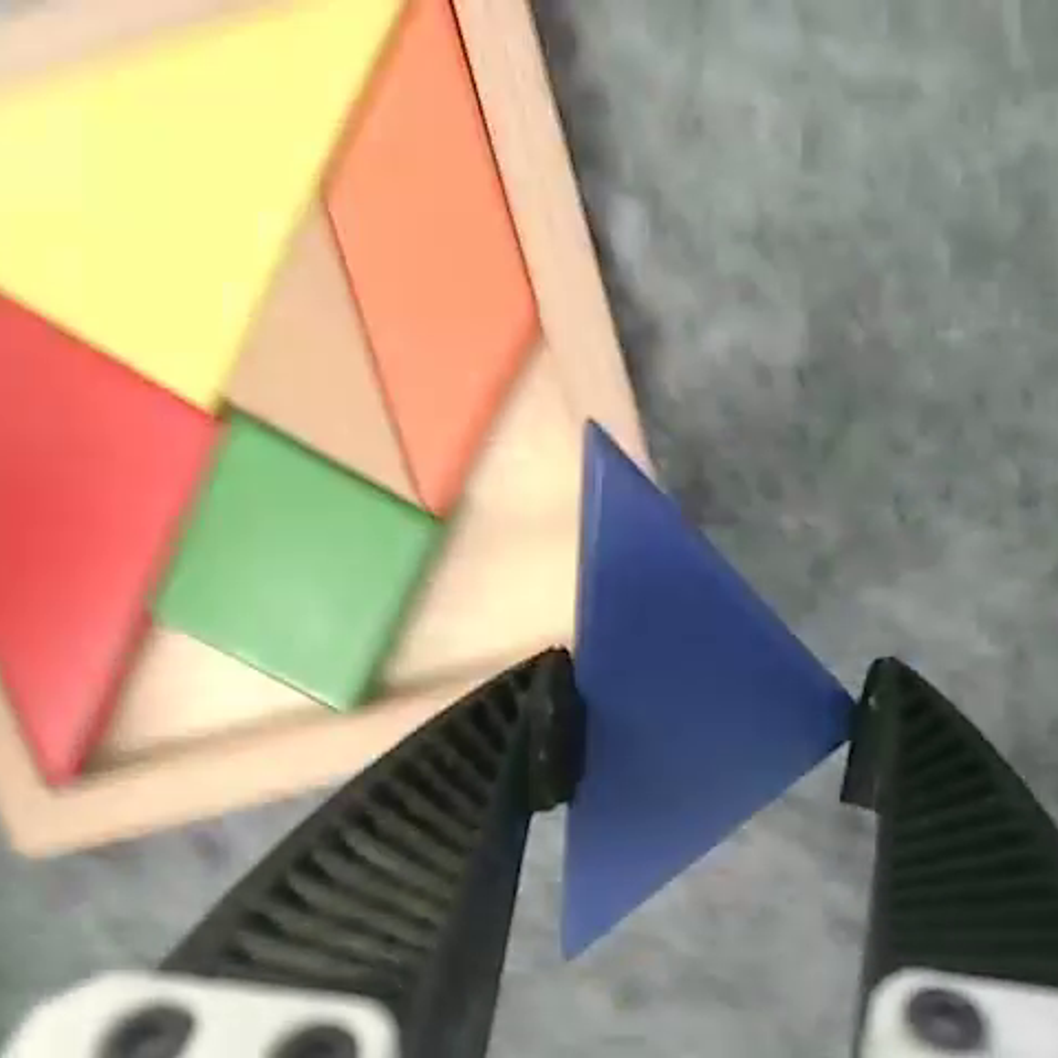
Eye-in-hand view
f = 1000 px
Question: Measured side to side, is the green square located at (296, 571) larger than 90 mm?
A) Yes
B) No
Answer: B

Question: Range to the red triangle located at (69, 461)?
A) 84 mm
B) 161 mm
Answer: B

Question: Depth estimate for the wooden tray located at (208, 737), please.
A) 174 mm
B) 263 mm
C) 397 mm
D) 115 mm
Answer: A

